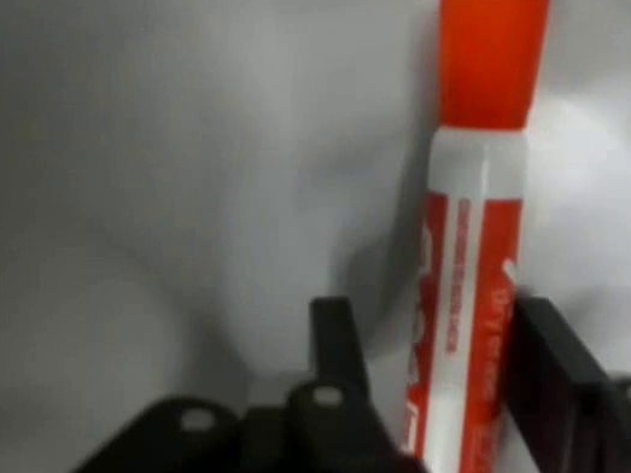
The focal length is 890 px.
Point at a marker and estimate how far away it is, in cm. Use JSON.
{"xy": [472, 292], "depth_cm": 15.2}
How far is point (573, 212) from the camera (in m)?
0.169
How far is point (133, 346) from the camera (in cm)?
16.0
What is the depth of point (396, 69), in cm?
16.2
